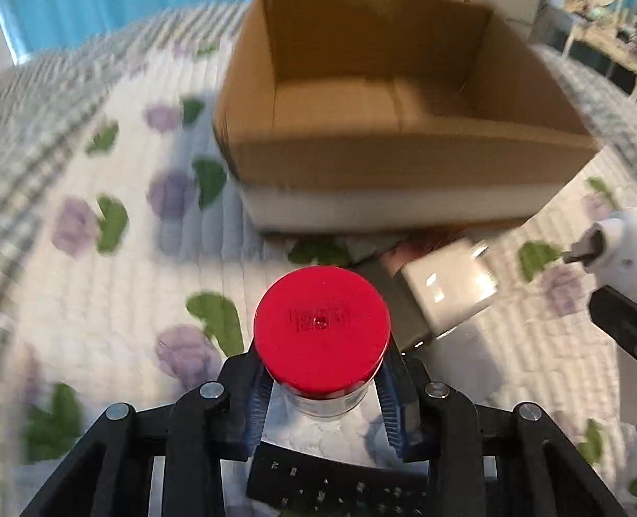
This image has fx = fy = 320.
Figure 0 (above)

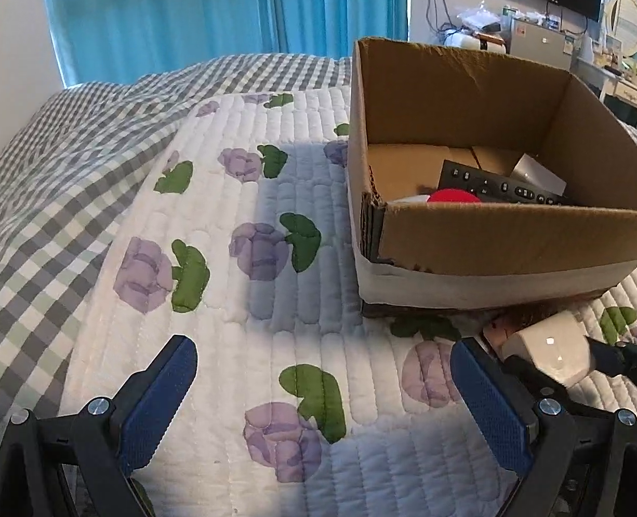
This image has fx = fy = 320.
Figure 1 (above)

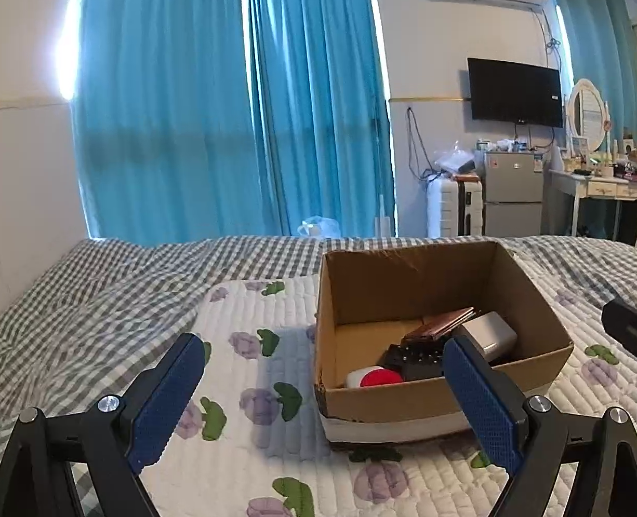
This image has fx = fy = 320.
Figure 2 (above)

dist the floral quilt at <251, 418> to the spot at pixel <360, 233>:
210 cm
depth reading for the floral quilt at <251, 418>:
27 cm
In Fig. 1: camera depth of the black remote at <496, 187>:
22 cm
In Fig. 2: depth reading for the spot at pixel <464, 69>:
168 cm
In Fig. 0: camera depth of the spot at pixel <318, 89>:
29 cm
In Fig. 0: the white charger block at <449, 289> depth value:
19 cm
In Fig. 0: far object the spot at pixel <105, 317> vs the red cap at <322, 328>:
the spot at pixel <105, 317>
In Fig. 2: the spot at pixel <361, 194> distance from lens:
222 cm
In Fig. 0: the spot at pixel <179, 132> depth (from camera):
25 cm
